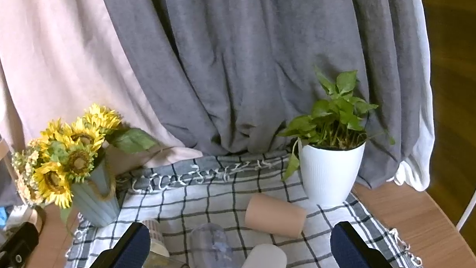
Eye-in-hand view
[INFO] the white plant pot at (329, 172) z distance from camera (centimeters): 42.8
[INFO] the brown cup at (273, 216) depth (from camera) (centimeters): 42.4
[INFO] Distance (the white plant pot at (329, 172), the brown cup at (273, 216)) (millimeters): 133
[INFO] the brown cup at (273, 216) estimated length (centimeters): 10.8
